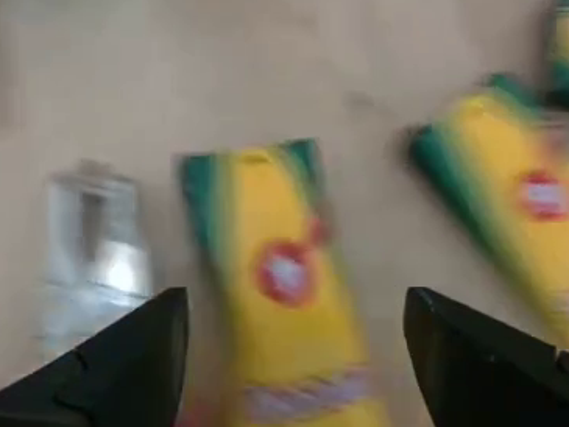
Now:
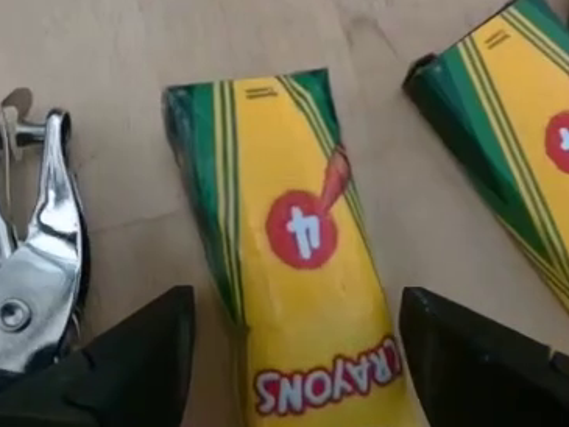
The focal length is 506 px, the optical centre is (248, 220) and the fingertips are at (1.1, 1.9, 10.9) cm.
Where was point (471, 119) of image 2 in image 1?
[455, 176]
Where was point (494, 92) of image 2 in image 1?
[474, 155]
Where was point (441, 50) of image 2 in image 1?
[431, 122]
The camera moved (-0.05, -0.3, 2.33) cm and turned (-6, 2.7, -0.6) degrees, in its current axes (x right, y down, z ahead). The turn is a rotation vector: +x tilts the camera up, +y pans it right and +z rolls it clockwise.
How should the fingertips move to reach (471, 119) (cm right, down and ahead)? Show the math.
In image 1: (455, 176)
Lens distortion: small
Without the rotation = (455, 176) rotated by (6, -2.7, 0.6) degrees = (431, 125)
Disparity in x = 431 - 471 = -40 px
Pixels from centre = 431 - 248 = 183 px
Depth = (focal length × move right - pixels from centre × move ahead) / disparity = (506 × (-0.05) - 183 × 2.33) / (-40) = (-25.3 - 426.39) / (-40) = -451.69 / (-40) = 11.3 cm
Right of the camera = (x - centre x) × depth / focal length = (471 - 248) × 11.3 / 506 = 5.0 cm
Down from the camera = (y - centre y) × depth / focal length = (119 - 220) × 11.3 / 506 = -2.3 cm
From the fingertips = (right, down, depth) - fingertips = (5.0, -2.3, 11.3) - (1.1, 1.9, 10.9) = (3.9, -4.2, 0.4) cm
Is that point where the fingertips would close? no
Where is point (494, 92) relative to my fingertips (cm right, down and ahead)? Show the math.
In image 1: (474, 155)
Lens distortion: small
Without the rotation = (474, 155) rotated by (6, -2.7, 0.6) degrees = (451, 104)
Disparity in x = 451 - 494 = -43 px
Pixels from centre = 451 - 248 = 203 px
Depth = (focal length × move right - pixels from centre × move ahead) / disparity = (506 × (-0.05) - 203 × 2.33) / (-43) = (-25.3 - 472.99) / (-43) = -498.29 / (-43) = 11.6 cm
Right of the camera = (x - centre x) × depth / focal length = (494 - 248) × 11.6 / 506 = 5.6 cm
Down from the camera = (y - centre y) × depth / focal length = (92 - 220) × 11.6 / 506 = -2.9 cm
From the fingertips = (right, down, depth) - fingertips = (5.6, -2.9, 11.6) - (1.1, 1.9, 10.9) = (4.5, -4.8, 0.7) cm
Is that point where the fingertips would close? no
